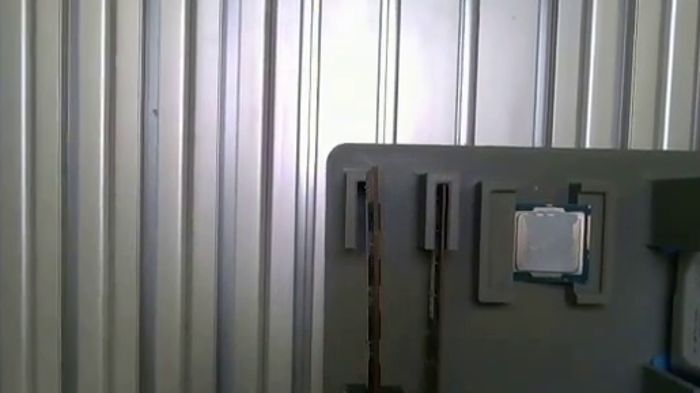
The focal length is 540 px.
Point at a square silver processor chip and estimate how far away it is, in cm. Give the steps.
Location: (548, 233)
Endpoints: (551, 206), (551, 278)
Apparent span = 278 − 206 = 72 px
Real span ≈ 3.4 cm
Distance = focal length × real span / apparent span = 540 × 3.4 / 72 = 25.5 cm
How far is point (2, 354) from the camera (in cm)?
26.8
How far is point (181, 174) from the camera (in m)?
0.26
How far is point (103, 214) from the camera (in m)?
0.27
